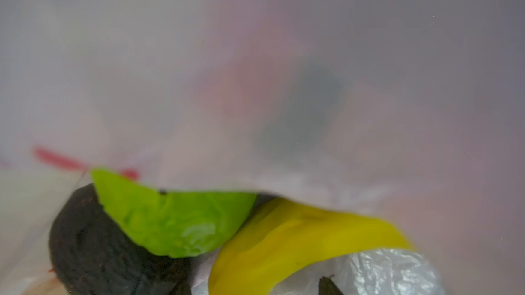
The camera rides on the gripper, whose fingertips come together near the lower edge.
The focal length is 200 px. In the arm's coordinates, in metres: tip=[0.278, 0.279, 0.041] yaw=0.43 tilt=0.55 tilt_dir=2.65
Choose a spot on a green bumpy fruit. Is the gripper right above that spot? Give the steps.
Green bumpy fruit: at (188, 226)
Going straight down, the gripper lands at: (253, 288)
Offset right in the image ≈ -0.015 m
Offset up in the image ≈ 0.033 m
Image right, in the arm's axes = (cos(yaw), sin(yaw)) = (cos(0.43), sin(0.43)) = (0.909, 0.417)
Image up, in the arm's axes = (-sin(yaw), cos(yaw)) = (-0.417, 0.909)
Move = offset right · image right + offset up · image up = -0.015 · (0.909, 0.417) + 0.033 · (-0.417, 0.909) = (-0.027, 0.024) m
Target = tip + move = (0.278, 0.279) + (-0.027, 0.024) = (0.251, 0.303) m
Length of the move = √((-0.027)² + 0.024²) = 0.036 m
Lined up (within 0.02 m)? 0.036 ≥ 0.02, so no
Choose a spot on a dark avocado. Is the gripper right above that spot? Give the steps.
Dark avocado: at (120, 280)
Going straight down, the gripper lands at: (253, 288)
Offset right in the image ≈ -0.056 m
Offset up in the image ≈ 0.006 m
Image right, in the arm's axes = (cos(yaw), sin(yaw)) = (cos(0.43), sin(0.43)) = (0.909, 0.417)
Image up, in the arm's axes = (-sin(yaw), cos(yaw)) = (-0.417, 0.909)
Move = offset right · image right + offset up · image up = -0.056 · (0.909, 0.417) + 0.006 · (-0.417, 0.909) = (-0.053, -0.018) m
Target = tip + move = (0.278, 0.279) + (-0.053, -0.018) = (0.225, 0.261) m
Length of the move = √((-0.053)² + (-0.018)²) = 0.056 m
Lined up (within 0.02 m)? 0.056 ≥ 0.02, so no
